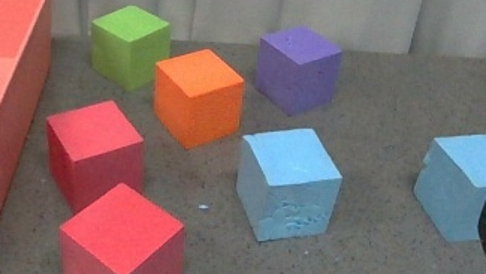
Q: Starting from the centre of the picture, which direction leads toward the smooth block at [123, 244], left or right?
(A) left
(B) right
A: A
Q: To tap the red cube at [97, 150] on the edge farthest from the gripper, which edge should the gripper aim for, left or right as seen by the camera?
(A) left
(B) right
A: A
Q: To tow the red cube at [97, 150] further from the centre of the photo, which side of it should the rope be tied to, right or left?
(A) right
(B) left
A: B
Q: After mirroring the image left-to-right, is the smooth block at [123, 244] on the right or left side?
(A) right
(B) left
A: A
